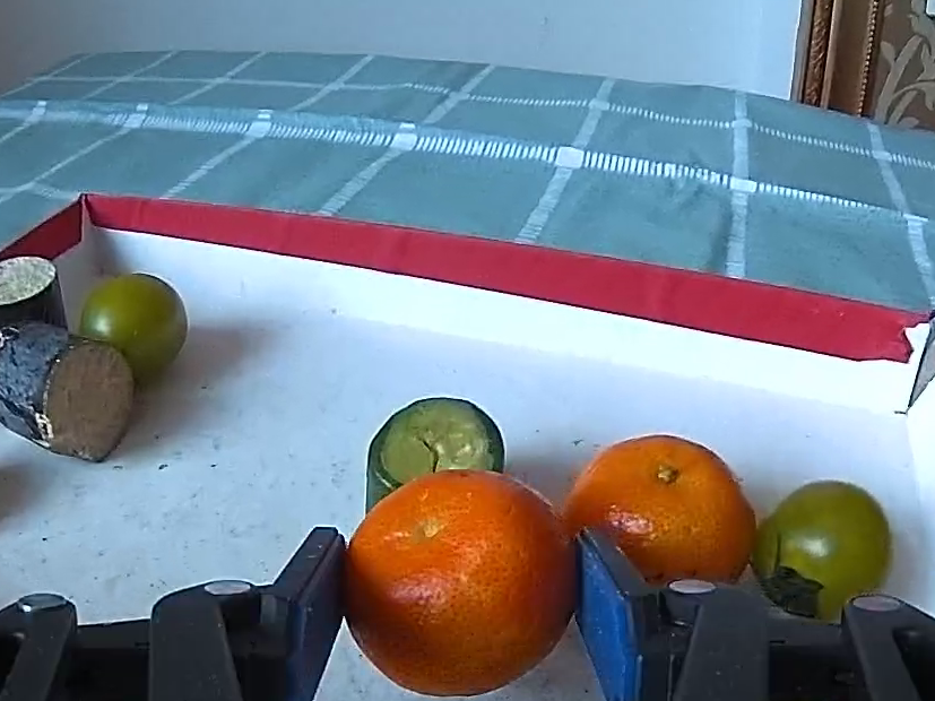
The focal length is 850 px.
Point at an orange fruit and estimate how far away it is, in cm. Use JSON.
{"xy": [457, 594], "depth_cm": 11.7}
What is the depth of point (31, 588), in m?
0.184
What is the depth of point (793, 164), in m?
0.427
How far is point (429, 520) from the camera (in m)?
0.123
